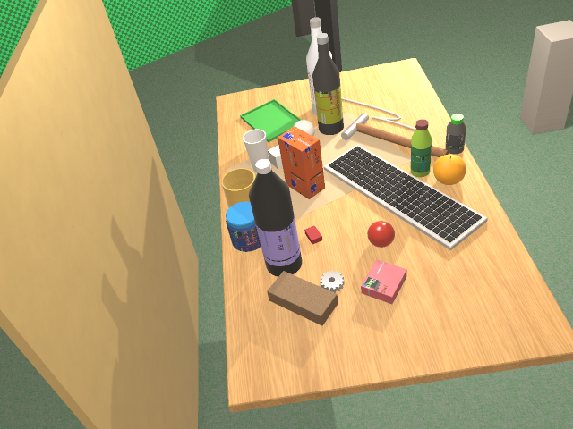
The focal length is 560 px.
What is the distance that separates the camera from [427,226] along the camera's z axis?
1356 millimetres

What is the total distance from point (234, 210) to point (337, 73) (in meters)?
0.507

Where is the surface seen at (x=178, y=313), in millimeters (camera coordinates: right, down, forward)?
(-379, 348, 1959)

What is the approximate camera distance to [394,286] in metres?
1.232

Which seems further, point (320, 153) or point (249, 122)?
point (249, 122)

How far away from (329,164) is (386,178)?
17.0 centimetres

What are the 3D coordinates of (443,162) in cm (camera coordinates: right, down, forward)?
(39.2, -13.1, 143.2)

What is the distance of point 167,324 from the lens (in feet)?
5.855

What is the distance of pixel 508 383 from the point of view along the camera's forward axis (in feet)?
6.325

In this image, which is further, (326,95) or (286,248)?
(326,95)

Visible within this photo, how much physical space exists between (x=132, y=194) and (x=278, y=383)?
30.72 inches

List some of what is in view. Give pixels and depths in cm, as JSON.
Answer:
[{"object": "box", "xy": [384, 281], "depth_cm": 124.4}, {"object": "cup", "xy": [255, 146], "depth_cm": 153.2}, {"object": "bottle", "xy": [456, 134], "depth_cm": 150.8}, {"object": "gear", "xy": [335, 281], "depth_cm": 127.9}]

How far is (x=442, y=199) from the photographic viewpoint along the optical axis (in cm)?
141.3

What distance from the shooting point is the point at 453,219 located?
4.467 feet

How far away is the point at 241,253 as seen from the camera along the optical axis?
1398mm

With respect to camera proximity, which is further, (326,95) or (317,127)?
(317,127)

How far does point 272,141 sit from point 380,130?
1.049 ft

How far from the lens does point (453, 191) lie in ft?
4.765
